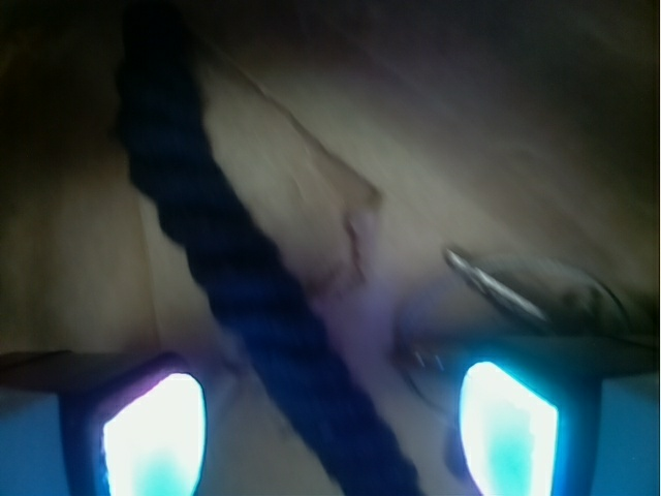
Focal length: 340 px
(1) What is the depth value of the surface at 572,225? Answer in a sentence.
Solution: The depth of the surface at 572,225 is 0.090 metres.
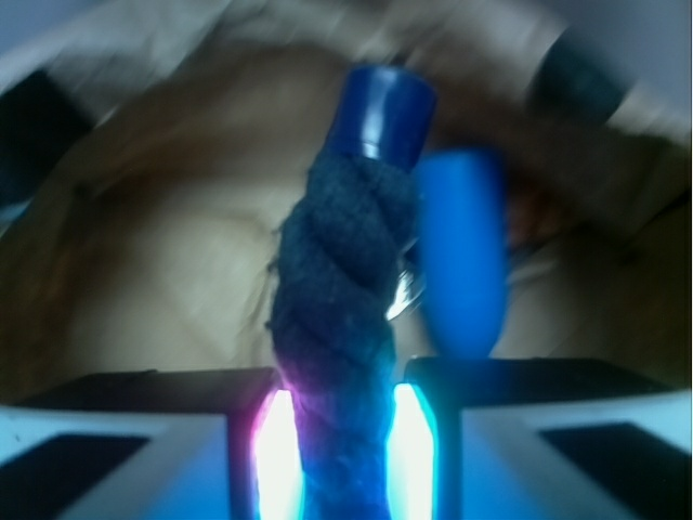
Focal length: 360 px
(2) What is the depth value of the surface at 492,176? Answer in a sentence.
Solution: The depth of the surface at 492,176 is 0.145 metres.
